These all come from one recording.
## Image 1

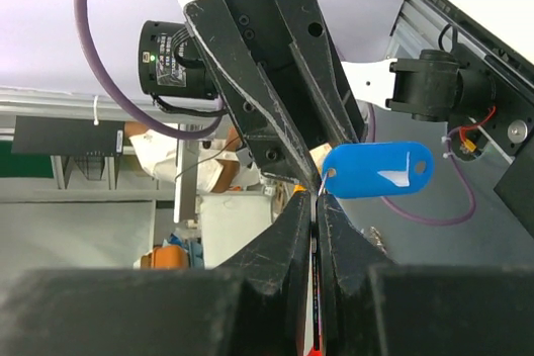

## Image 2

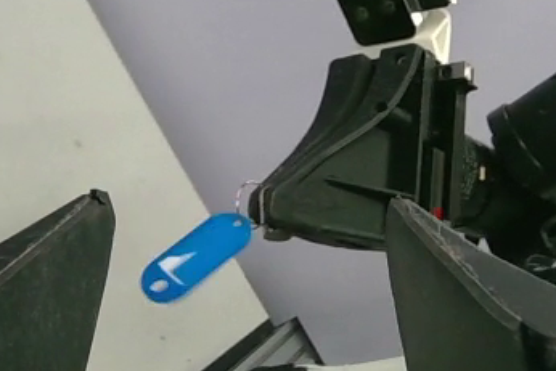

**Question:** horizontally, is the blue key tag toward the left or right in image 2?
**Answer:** Left

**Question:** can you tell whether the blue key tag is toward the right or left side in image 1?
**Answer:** Right

